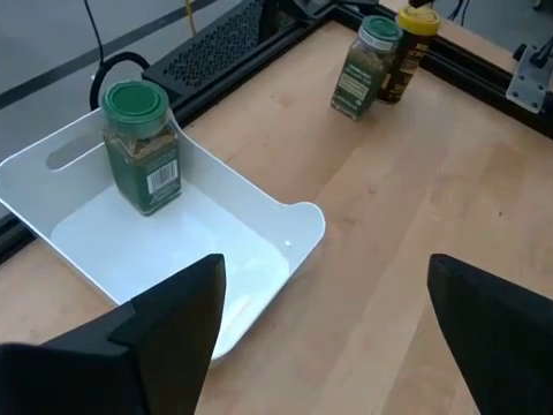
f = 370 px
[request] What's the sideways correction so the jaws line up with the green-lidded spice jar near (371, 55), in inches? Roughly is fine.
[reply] right by 3
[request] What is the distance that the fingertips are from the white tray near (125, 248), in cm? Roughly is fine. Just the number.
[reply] 25
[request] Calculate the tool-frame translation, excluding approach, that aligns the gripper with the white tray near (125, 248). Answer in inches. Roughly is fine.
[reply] left by 6 and down by 3
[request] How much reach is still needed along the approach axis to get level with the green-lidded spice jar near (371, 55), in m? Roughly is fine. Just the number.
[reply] 0.32
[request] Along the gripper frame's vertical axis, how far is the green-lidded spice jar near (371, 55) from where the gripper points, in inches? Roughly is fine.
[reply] up by 3
